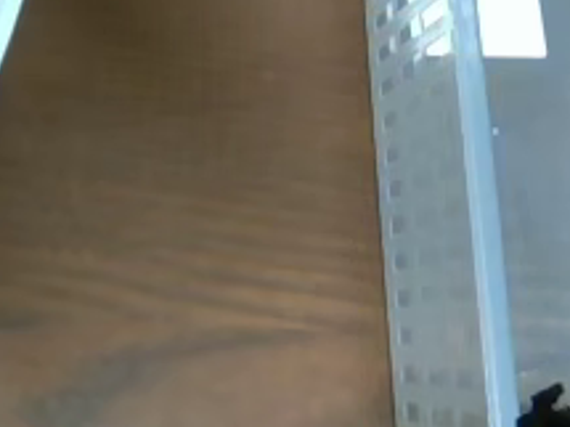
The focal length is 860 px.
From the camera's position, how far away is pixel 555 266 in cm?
37.5

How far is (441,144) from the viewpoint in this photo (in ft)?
0.983

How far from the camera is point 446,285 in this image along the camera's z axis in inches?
11.77

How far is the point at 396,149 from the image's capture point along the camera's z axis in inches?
13.33

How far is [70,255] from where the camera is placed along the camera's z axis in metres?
0.307

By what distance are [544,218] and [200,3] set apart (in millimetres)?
164

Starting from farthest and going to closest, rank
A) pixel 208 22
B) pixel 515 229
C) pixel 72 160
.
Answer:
pixel 515 229, pixel 208 22, pixel 72 160

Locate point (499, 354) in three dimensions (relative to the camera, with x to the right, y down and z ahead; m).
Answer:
(0.059, 0.040, 0.267)

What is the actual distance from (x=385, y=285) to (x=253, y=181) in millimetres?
65

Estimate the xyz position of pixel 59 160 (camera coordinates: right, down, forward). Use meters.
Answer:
(-0.084, -0.020, 0.311)

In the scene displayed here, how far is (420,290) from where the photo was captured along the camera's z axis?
321 millimetres

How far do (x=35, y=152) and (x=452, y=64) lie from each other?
5.79 inches

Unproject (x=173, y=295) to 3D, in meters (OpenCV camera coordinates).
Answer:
(-0.042, 0.030, 0.319)

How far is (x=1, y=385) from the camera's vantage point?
0.293 metres

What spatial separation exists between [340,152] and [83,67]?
0.107 metres

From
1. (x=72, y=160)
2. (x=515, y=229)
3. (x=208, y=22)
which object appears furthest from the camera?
(x=515, y=229)

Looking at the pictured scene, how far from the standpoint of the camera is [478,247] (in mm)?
270

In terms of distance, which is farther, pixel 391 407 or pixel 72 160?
pixel 391 407

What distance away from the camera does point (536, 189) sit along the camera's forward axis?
37.7 cm

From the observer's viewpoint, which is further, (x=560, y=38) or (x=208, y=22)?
(x=560, y=38)

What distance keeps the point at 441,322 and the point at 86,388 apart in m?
0.123

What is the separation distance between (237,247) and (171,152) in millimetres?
44

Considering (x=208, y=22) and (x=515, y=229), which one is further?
(x=515, y=229)
